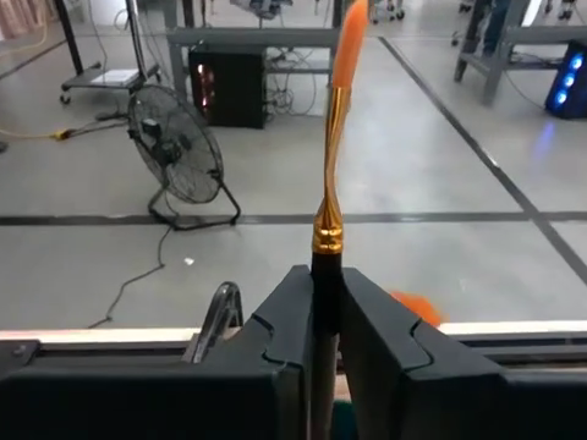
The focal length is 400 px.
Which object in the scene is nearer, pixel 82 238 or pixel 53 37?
pixel 82 238

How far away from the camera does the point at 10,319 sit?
1.385 metres

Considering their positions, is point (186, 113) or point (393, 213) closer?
point (186, 113)

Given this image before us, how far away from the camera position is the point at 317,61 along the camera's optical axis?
3042 mm

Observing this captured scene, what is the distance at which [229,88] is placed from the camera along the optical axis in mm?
2585

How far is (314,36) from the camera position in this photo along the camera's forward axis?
2666 millimetres

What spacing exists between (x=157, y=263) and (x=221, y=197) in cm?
51.6

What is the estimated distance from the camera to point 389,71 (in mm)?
3778

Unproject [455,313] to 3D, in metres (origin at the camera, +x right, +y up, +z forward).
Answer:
(0.591, -0.342, 1.452)

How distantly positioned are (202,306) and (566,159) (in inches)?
92.85

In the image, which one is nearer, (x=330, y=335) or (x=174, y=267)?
(x=330, y=335)

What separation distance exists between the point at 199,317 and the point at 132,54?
9.972 ft

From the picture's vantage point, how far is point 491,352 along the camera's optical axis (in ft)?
0.982

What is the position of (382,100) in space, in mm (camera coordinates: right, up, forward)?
(707, 953, 3187)

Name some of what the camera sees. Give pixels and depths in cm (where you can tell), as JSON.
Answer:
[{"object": "gold ferrule", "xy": [328, 230], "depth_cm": 9.8}, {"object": "paintbrush", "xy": [328, 183]}]

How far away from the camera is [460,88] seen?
3436 mm

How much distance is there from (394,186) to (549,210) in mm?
770

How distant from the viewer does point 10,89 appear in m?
3.234
